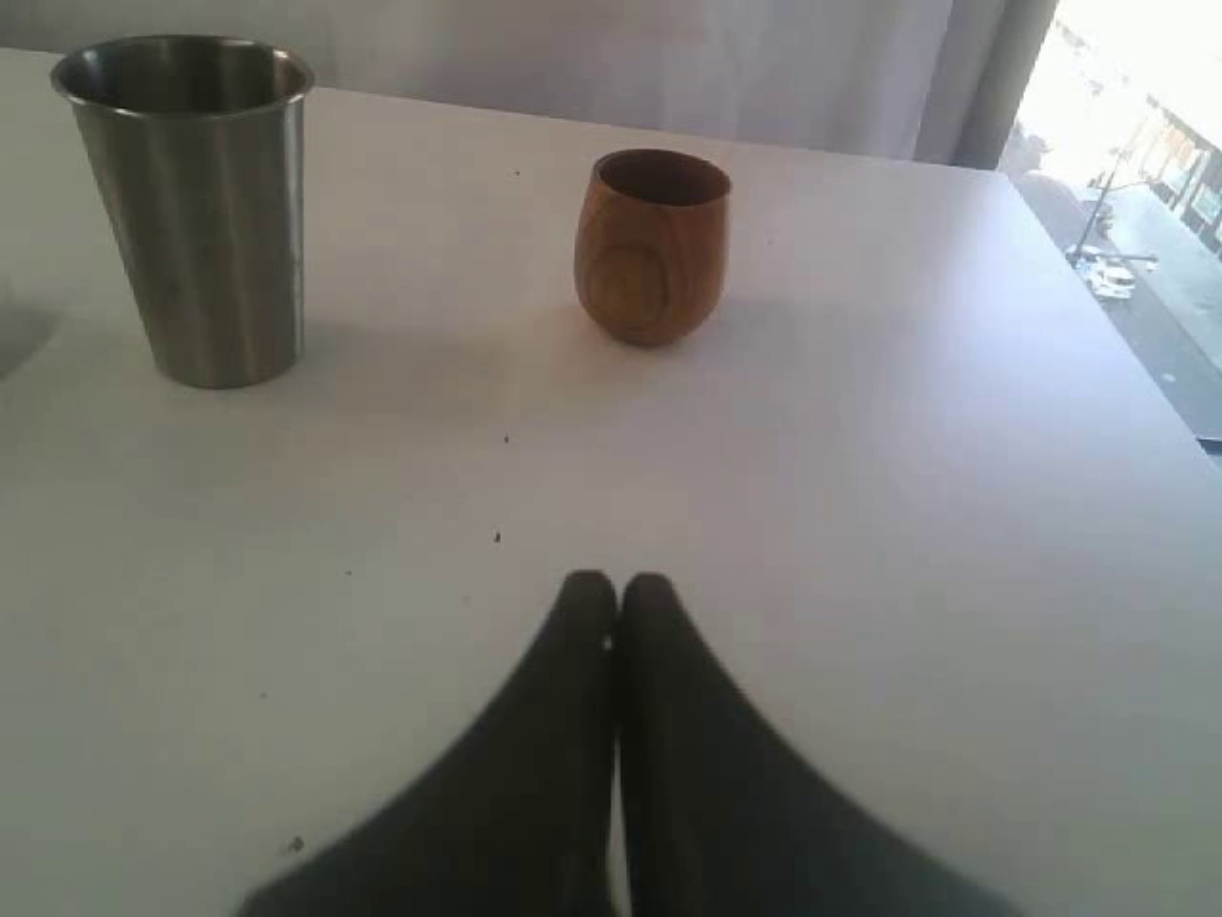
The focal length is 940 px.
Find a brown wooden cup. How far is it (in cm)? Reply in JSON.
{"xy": [652, 249], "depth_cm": 41.7}
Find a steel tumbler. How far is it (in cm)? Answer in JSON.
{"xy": [191, 213], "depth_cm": 33.6}
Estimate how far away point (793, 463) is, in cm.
40.5
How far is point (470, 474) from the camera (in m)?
0.374
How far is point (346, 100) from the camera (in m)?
0.709
